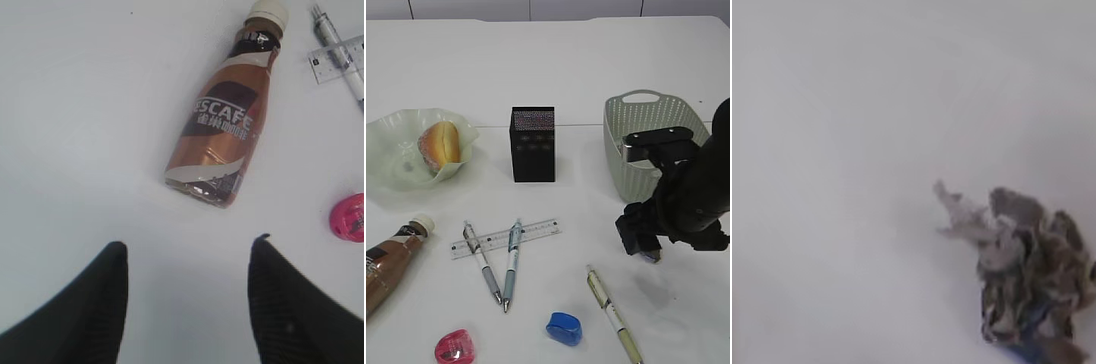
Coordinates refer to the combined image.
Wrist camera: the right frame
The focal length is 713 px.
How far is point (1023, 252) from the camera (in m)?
0.153
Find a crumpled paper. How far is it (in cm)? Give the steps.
Pixel: (1032, 280)
Endpoints: (981, 291), (1088, 249)
Size in pixels = √((1088 − 981)² + (291 − 249)²) = 115 px
True size ≈ 2.6 cm
Distance from the camera = focal length × true size / size in pixels = 713 × 2.6 / 115 = 16.1 cm
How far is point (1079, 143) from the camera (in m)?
0.174
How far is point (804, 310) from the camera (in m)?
0.182
